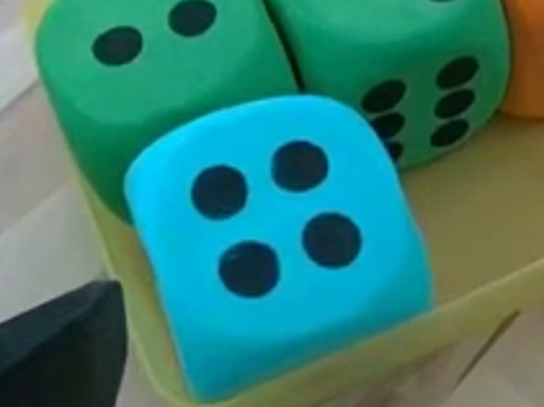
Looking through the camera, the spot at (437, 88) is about 0.301 m away.
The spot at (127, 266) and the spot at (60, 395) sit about 0.238 m from each other.
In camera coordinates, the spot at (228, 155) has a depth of 0.254 m.
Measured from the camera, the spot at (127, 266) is 0.327 m away.
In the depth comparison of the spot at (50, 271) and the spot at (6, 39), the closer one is the spot at (50, 271).
